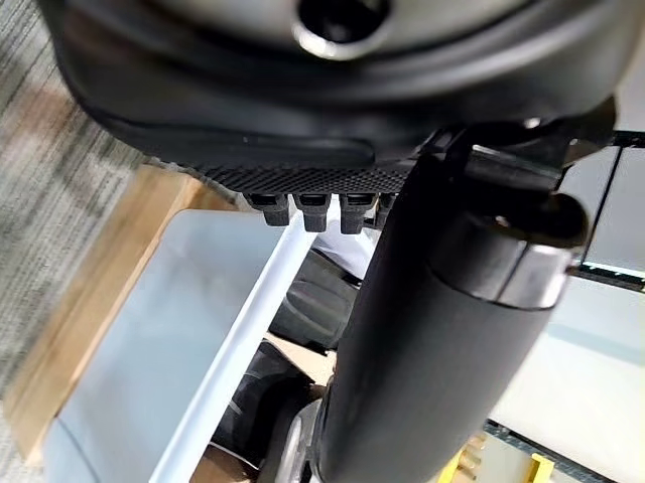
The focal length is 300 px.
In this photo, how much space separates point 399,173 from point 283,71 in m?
0.049

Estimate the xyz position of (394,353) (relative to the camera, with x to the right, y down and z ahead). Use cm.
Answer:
(1.3, 2.2, 6.8)

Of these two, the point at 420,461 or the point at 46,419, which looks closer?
the point at 420,461

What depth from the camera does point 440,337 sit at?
62mm

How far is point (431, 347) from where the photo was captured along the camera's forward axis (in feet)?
0.208

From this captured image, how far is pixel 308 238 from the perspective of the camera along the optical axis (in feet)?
1.011

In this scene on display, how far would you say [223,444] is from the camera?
0.390 m

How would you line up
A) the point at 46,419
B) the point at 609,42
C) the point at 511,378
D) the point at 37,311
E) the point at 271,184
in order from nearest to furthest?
the point at 609,42
the point at 511,378
the point at 271,184
the point at 46,419
the point at 37,311

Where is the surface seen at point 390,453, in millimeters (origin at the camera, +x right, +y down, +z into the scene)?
(14, 52, 80)

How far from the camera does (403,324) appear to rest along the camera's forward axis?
65mm

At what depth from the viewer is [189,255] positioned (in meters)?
0.401

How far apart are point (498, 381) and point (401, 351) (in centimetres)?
2.1

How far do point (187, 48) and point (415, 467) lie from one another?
0.333ft

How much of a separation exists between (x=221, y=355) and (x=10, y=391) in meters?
0.484

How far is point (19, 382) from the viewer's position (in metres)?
0.488

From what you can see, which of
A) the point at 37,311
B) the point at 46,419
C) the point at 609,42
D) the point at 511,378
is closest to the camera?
the point at 609,42

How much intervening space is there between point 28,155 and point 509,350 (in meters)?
0.677

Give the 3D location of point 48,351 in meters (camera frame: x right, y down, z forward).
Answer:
(-0.454, 0.154, 0.480)

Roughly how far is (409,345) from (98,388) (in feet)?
1.594

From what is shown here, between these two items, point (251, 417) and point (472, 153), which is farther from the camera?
point (251, 417)

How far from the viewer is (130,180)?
1.895 ft

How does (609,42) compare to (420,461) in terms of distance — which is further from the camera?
(420,461)

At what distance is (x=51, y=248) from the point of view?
524 mm
